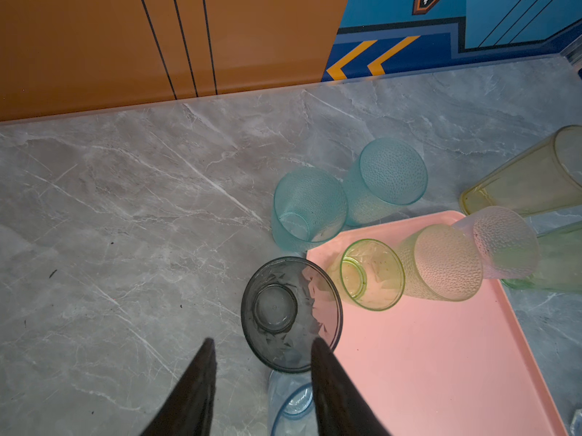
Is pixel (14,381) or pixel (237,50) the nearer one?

The closer one is pixel (14,381).

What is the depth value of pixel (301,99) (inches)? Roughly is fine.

Roughly 17 in from the viewpoint.

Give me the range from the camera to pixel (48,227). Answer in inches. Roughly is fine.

About 12 in from the camera.

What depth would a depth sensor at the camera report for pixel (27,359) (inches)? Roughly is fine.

Estimated at 10 in.

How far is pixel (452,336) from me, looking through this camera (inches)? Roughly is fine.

14 in or so.

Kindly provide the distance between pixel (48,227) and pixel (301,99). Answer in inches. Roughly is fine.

Just about 17 in.

